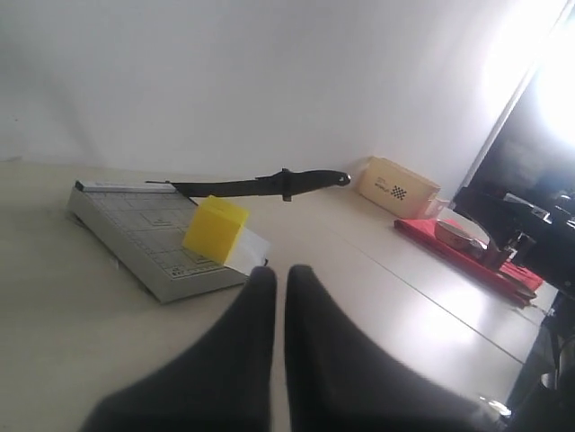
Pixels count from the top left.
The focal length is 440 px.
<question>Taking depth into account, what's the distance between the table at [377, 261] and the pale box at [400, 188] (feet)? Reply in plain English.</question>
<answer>In the real scene, the table at [377, 261] and the pale box at [400, 188] are separated by 1.8 feet, point to point.</answer>
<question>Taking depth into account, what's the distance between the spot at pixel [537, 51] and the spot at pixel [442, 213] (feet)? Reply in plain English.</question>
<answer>In the real scene, the spot at pixel [537, 51] and the spot at pixel [442, 213] are separated by 3.1 feet, point to point.</answer>
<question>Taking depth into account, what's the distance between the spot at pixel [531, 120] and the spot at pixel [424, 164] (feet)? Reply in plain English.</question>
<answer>In the real scene, the spot at pixel [531, 120] and the spot at pixel [424, 164] are separated by 1.7 feet, point to point.</answer>
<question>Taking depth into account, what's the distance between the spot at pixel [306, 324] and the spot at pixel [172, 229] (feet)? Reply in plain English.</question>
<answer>In the real scene, the spot at pixel [306, 324] and the spot at pixel [172, 229] are separated by 1.8 feet, point to point.</answer>
